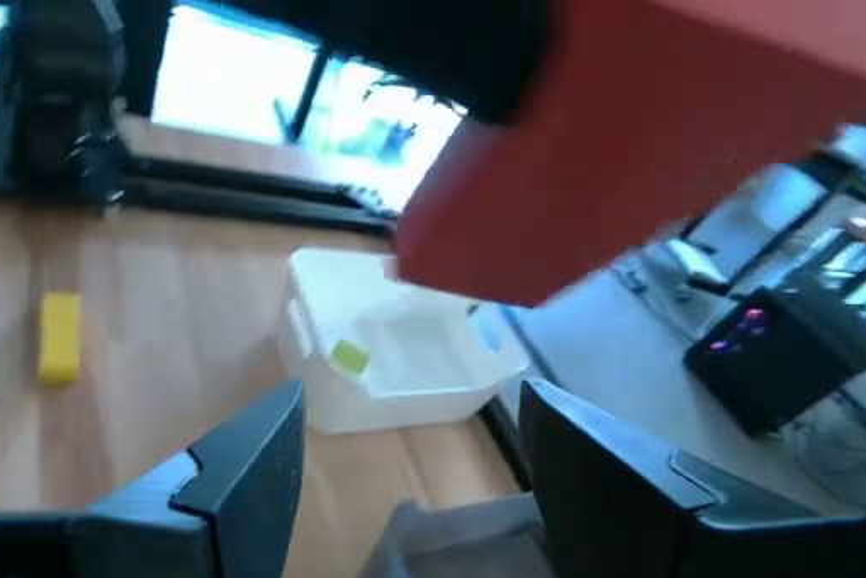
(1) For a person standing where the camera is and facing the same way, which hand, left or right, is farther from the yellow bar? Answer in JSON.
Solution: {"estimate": "right"}
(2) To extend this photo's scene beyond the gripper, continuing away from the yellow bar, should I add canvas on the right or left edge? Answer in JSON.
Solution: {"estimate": "right"}
